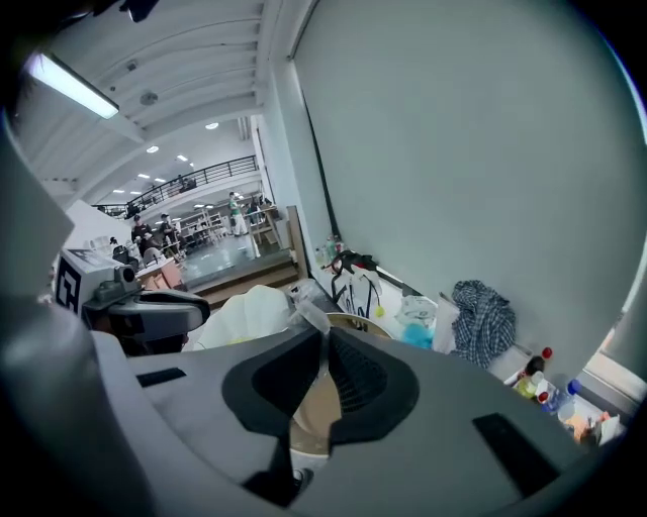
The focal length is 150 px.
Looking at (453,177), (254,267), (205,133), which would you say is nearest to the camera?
(453,177)

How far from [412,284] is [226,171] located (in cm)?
683.1

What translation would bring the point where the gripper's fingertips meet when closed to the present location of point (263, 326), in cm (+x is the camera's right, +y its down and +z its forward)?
(-42.2, 45.0, 85.5)

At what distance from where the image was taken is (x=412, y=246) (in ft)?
2.153

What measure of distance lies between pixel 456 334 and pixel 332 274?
98.3 cm

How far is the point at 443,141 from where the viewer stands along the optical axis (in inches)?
13.93

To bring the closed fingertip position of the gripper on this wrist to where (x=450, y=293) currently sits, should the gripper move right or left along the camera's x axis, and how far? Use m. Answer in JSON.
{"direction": "right", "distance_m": 0.519}

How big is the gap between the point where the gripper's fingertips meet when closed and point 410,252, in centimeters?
71.2

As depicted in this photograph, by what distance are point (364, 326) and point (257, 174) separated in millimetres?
6427

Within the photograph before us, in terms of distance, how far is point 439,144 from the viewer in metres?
0.372

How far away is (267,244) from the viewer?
3053 millimetres

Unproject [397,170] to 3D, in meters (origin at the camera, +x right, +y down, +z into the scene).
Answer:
(0.316, -0.367, 0.581)

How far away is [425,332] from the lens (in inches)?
22.21

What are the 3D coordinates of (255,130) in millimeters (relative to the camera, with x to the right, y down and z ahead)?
(-2417, -4278, 4165)

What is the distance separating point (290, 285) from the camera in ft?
6.534

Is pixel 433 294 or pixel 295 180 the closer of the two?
pixel 433 294

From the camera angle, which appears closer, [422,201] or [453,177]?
[453,177]

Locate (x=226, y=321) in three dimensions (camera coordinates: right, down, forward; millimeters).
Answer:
(-780, 536, 1037)

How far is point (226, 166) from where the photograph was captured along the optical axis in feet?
15.810

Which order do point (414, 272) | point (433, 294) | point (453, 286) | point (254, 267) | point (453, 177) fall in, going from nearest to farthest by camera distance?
point (453, 177)
point (453, 286)
point (433, 294)
point (414, 272)
point (254, 267)

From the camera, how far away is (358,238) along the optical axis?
1.134 meters

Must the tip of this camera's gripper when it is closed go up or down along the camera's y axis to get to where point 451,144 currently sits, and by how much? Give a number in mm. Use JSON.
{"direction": "up", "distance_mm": 397}

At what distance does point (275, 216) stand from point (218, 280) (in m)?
1.532

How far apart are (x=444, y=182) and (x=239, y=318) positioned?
1.462 metres

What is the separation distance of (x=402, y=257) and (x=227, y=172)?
21.957 ft

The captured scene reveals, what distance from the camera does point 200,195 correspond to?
4.728 meters

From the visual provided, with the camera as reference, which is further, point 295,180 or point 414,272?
point 295,180
